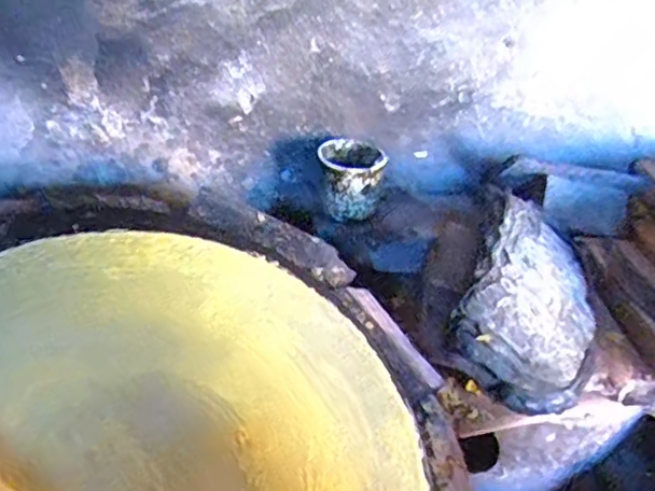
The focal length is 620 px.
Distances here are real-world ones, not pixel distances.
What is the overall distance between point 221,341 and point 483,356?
0.859ft

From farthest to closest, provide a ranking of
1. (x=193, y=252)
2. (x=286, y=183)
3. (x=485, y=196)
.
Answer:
(x=286, y=183)
(x=485, y=196)
(x=193, y=252)

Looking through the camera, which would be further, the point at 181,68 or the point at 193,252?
the point at 181,68

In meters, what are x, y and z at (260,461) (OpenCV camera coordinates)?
(-0.053, 0.171, 0.491)

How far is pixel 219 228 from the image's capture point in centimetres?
71.8

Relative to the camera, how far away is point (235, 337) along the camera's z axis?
0.56 m

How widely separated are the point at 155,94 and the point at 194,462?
54.6 centimetres

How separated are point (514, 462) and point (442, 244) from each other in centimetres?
28.9

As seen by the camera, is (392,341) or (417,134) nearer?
(392,341)

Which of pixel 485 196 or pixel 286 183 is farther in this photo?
pixel 286 183

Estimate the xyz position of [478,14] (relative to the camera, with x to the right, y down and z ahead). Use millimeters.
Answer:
(194, -297, 795)

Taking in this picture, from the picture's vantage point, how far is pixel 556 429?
0.73 m

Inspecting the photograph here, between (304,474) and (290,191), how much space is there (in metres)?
0.52

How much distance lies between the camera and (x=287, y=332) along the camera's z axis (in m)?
0.58

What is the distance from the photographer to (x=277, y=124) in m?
0.89

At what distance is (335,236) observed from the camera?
86.7 centimetres

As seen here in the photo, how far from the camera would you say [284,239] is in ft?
2.39

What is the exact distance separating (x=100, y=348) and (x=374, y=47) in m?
0.52

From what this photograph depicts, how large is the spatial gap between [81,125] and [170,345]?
472 mm

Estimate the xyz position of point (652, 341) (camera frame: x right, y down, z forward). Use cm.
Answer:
(35.3, 10.5, 67.3)

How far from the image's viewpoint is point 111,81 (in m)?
0.84

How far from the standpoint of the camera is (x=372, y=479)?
504 mm

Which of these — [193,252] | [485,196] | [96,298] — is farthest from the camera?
[485,196]
